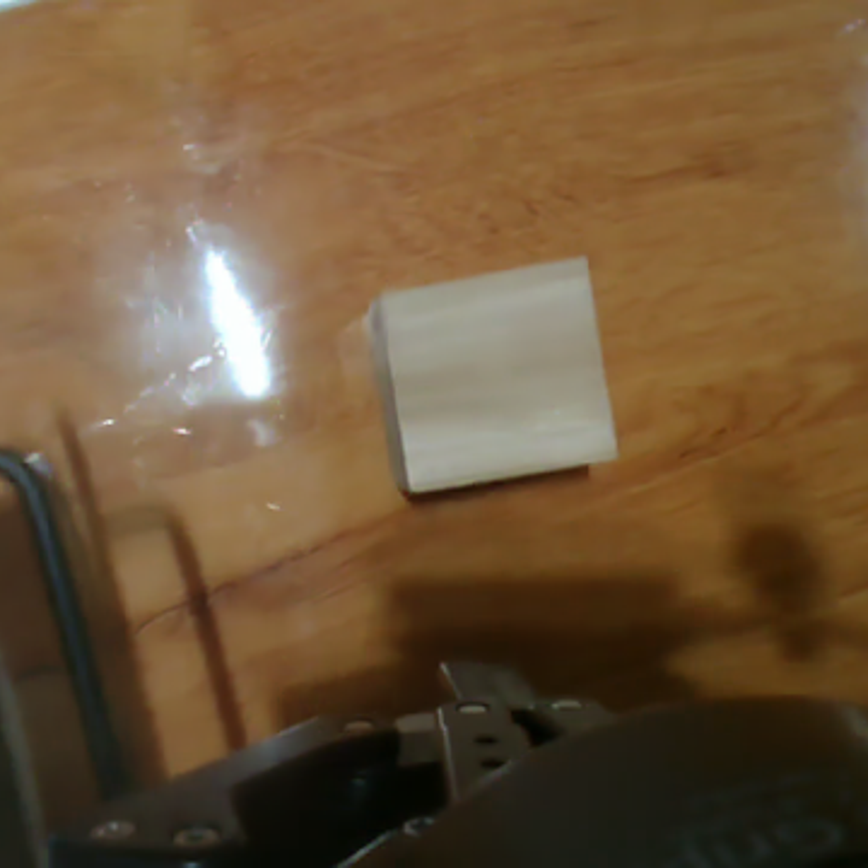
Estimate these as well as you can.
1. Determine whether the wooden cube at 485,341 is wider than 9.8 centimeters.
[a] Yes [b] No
b
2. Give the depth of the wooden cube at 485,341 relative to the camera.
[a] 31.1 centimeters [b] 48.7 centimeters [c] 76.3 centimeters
a
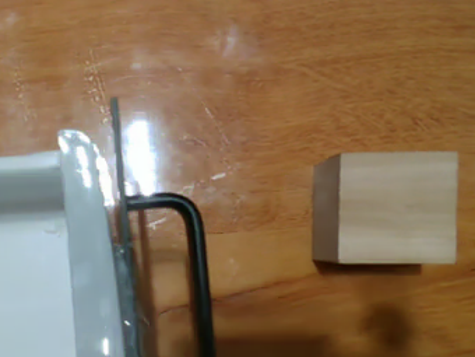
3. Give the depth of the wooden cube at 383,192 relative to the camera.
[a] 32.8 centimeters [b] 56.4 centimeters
a
